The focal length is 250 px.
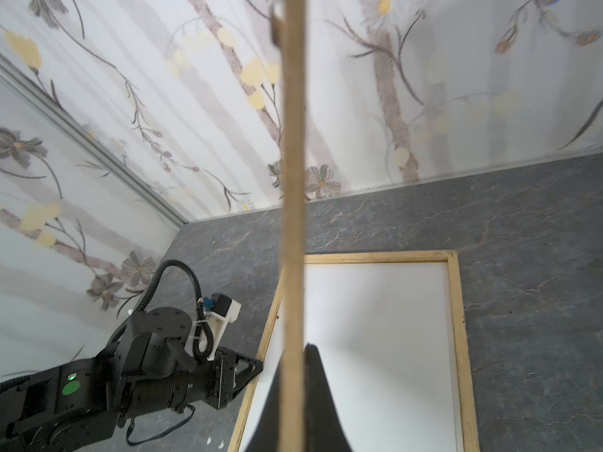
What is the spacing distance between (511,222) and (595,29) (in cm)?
27.0

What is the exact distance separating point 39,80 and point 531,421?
1.127 metres

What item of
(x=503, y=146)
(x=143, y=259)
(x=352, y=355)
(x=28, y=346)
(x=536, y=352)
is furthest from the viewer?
(x=143, y=259)

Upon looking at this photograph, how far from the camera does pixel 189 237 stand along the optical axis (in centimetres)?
88.2

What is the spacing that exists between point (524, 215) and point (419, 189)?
0.179 metres

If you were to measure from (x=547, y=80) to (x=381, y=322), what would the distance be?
0.450m

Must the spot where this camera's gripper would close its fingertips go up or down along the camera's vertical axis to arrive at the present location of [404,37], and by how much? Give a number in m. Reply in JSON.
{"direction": "up", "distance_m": 0.333}

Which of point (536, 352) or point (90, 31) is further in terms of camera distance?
point (90, 31)

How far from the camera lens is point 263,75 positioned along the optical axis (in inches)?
19.81

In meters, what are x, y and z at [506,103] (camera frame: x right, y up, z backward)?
(0.355, 0.199, -0.439)

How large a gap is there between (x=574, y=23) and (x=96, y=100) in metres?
0.950

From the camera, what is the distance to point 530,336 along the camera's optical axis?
336 millimetres

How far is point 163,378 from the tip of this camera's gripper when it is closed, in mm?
328

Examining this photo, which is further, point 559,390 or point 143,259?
point 143,259

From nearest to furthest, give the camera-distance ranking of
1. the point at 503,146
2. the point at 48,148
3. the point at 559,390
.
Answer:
the point at 559,390 < the point at 503,146 < the point at 48,148

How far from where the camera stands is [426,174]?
0.577 m

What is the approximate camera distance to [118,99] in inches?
24.57

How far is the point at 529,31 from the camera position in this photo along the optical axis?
364 millimetres

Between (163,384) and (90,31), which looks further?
(90,31)

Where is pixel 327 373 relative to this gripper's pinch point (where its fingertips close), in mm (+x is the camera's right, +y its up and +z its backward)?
(45, -176, -328)

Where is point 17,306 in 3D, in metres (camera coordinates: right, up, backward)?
(-0.677, -0.180, -0.612)

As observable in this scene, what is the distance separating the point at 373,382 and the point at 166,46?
2.240 ft

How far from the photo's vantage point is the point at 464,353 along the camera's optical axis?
0.353m

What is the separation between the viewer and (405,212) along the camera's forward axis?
1.746 feet

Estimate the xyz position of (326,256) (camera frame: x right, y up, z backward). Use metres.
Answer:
(0.053, -0.060, -0.550)

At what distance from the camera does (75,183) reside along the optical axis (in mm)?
719

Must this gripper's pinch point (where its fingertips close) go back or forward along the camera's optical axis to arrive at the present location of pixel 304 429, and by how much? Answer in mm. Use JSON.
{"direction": "back", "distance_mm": 29}
